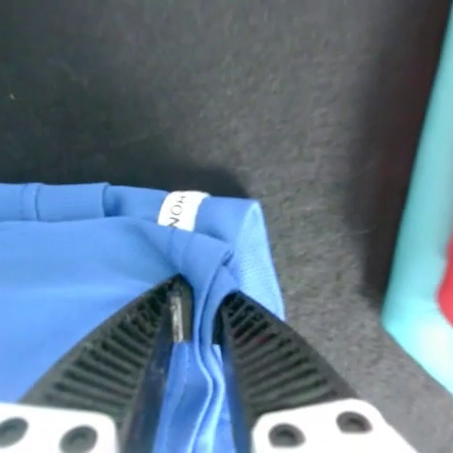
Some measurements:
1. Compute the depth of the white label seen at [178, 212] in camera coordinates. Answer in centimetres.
13.9 centimetres.
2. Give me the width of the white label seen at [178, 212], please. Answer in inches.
0.5 inches.
